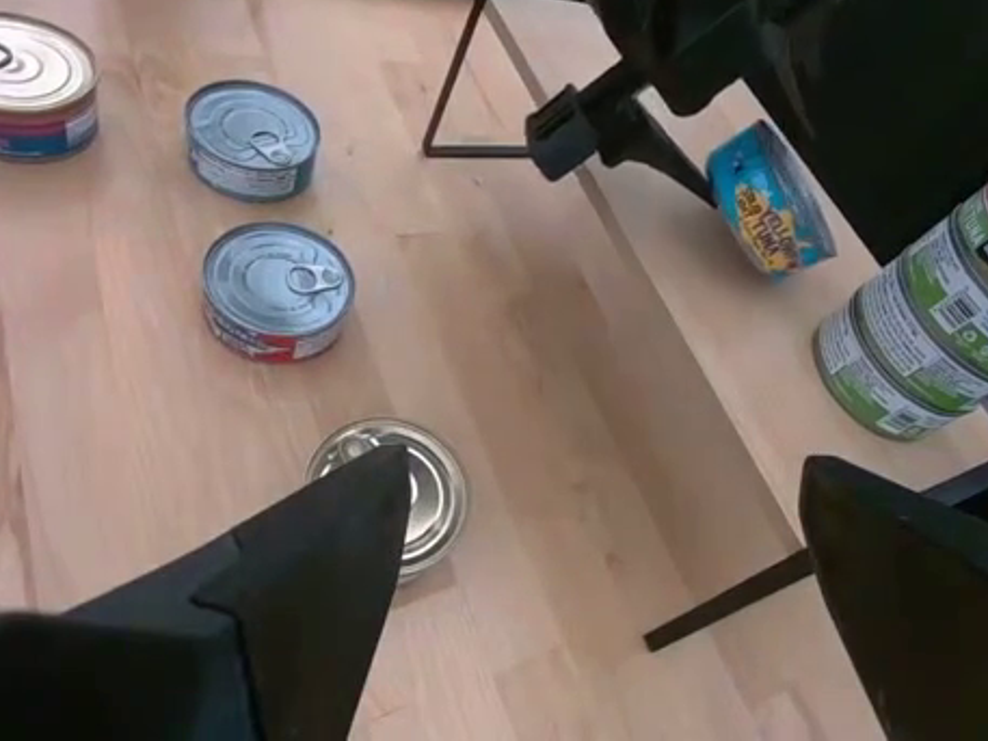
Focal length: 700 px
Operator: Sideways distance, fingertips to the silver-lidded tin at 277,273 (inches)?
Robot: 6.9 to the left
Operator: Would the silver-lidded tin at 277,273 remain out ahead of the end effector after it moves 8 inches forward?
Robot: yes
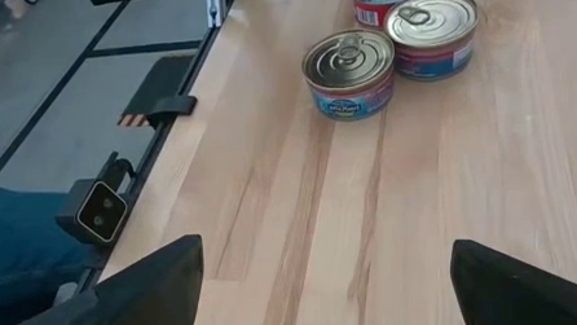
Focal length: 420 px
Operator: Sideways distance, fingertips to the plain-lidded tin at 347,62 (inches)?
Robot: 1.5 to the right
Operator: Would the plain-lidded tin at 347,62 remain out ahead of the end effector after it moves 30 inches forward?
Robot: no
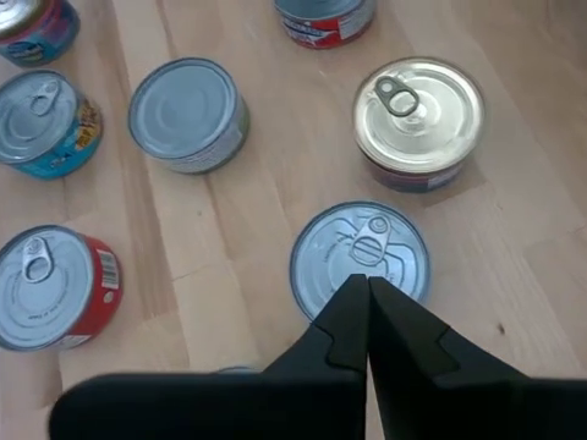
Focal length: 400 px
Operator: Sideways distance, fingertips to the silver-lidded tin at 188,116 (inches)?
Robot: 4.7 to the left
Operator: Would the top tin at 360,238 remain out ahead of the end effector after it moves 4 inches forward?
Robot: yes
